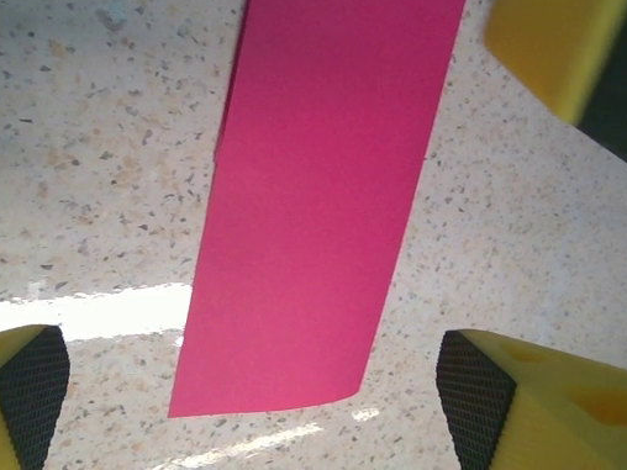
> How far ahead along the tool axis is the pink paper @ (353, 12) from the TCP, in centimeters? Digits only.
11.6
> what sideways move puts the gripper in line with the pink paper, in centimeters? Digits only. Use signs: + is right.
3.6
